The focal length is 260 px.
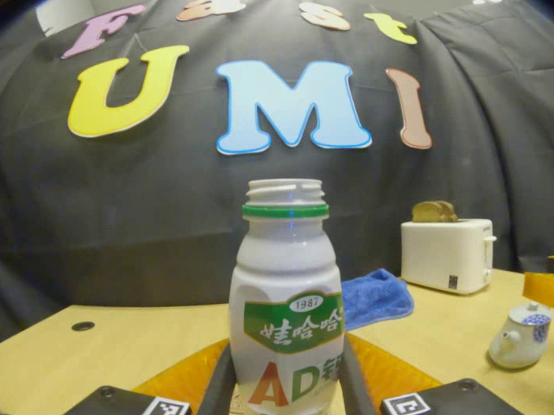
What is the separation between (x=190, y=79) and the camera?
0.54 meters

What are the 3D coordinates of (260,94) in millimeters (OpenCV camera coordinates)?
(-41, -318, 562)

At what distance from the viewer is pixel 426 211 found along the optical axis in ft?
1.79

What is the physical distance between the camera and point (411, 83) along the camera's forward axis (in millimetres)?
684

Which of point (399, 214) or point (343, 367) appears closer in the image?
point (343, 367)

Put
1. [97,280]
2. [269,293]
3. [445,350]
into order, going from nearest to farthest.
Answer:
1. [269,293]
2. [445,350]
3. [97,280]

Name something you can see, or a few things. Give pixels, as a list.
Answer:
- uncapped water bottle (286,311)

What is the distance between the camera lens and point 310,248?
96 millimetres

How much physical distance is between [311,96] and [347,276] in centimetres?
52.3

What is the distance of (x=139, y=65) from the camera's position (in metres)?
0.52

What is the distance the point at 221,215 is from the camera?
0.54 meters

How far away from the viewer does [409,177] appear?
636 millimetres

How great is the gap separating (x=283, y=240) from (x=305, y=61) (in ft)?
2.33

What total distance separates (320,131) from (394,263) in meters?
0.43

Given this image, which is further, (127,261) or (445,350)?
(127,261)

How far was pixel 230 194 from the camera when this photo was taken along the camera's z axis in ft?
1.77

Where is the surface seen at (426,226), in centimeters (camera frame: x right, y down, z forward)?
(34.6, 4.3, 50.8)

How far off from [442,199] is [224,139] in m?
0.66
